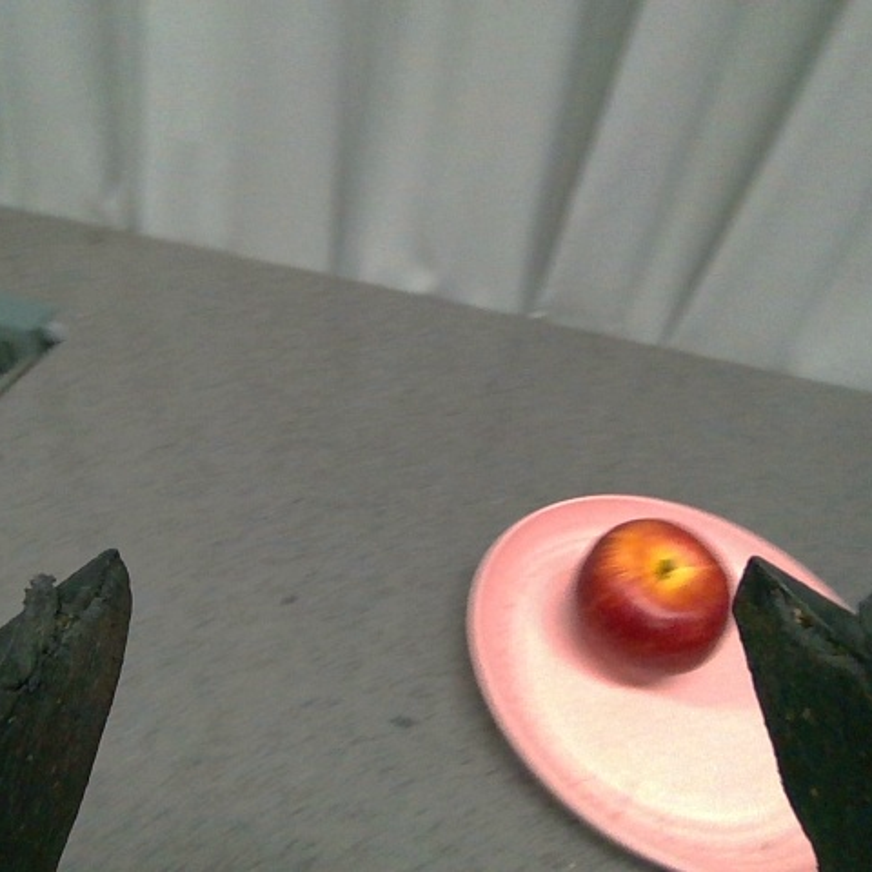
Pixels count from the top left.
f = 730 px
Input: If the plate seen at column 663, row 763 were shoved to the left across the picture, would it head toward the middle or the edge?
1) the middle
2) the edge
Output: 1
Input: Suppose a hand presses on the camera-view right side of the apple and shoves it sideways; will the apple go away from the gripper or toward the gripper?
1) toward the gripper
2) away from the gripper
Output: 1
